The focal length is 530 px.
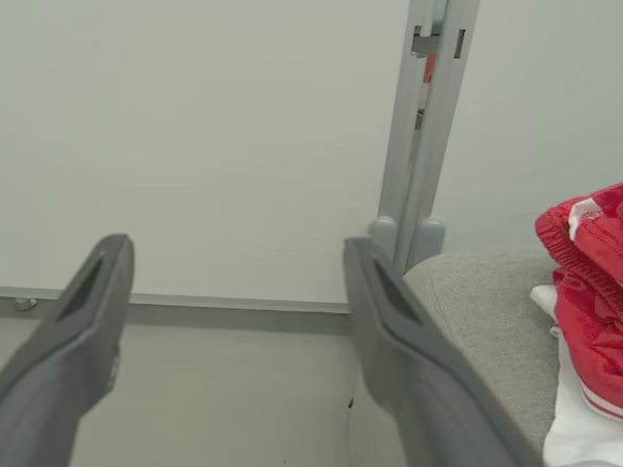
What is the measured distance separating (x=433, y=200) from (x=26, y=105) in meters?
0.559

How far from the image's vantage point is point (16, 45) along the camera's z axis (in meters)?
0.595

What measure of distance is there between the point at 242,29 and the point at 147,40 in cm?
11.7

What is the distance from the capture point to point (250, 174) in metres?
0.710

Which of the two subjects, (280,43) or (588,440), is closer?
(588,440)

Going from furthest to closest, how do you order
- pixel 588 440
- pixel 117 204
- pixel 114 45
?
pixel 117 204, pixel 114 45, pixel 588 440

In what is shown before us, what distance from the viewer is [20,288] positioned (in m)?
0.766

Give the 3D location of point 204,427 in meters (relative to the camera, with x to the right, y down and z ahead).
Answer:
(-0.138, 0.253, 0.682)

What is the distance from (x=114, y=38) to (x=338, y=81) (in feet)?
0.929

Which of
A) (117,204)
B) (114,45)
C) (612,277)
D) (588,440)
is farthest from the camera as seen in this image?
(117,204)

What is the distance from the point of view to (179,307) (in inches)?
34.82

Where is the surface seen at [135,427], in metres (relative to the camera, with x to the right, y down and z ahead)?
(-0.226, 0.254, 0.666)

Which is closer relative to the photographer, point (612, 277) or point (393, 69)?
point (612, 277)

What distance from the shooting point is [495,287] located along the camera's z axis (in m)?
0.438

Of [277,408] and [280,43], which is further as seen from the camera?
[277,408]

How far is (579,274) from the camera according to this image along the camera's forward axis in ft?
1.171

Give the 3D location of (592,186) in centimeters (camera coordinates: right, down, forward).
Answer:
(36.5, -6.3, 75.3)

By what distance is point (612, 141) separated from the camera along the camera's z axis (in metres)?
0.725

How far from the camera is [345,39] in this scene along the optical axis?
0.638 m

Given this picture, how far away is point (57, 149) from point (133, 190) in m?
0.117

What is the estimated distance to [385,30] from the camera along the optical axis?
639 mm

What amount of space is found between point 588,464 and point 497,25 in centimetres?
51.4

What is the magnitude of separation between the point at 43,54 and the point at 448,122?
519 millimetres
